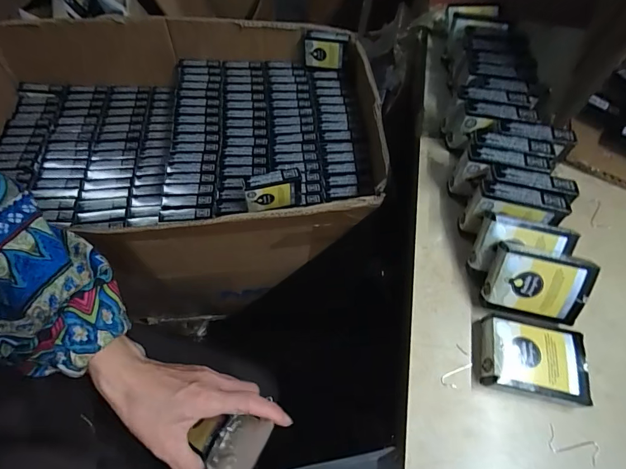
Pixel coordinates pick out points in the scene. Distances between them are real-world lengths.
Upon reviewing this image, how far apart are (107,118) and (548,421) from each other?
0.70 meters

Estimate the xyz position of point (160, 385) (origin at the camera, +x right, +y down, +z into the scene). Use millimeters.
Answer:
(-134, 132, 321)

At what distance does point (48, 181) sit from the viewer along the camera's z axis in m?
0.56

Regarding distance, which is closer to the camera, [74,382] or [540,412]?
[540,412]

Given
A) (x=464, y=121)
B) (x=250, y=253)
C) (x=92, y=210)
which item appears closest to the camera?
(x=464, y=121)

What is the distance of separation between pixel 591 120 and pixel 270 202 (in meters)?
0.39

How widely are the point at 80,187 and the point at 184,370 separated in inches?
15.31

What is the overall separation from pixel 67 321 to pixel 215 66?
18.97 inches

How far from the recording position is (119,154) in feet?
1.95

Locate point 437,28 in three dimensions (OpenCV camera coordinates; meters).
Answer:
(0.173, -0.286, 0.511)

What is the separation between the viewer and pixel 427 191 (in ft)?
1.26

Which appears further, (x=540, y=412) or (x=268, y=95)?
(x=268, y=95)

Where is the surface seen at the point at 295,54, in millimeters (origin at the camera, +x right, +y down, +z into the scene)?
(-29, -305, 620)

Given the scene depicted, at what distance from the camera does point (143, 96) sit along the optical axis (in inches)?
25.19

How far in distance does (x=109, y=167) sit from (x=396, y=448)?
563 mm

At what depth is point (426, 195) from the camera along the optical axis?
38.1 cm

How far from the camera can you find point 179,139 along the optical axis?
1.785 feet

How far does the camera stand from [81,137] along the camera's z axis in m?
0.60

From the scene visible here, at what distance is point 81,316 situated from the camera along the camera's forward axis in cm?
30.7

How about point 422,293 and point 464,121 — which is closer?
point 422,293

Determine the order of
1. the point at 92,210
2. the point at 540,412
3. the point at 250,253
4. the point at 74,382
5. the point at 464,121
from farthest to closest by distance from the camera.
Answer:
the point at 92,210 > the point at 250,253 > the point at 464,121 > the point at 74,382 > the point at 540,412

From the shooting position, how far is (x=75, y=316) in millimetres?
306

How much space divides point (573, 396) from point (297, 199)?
341 millimetres
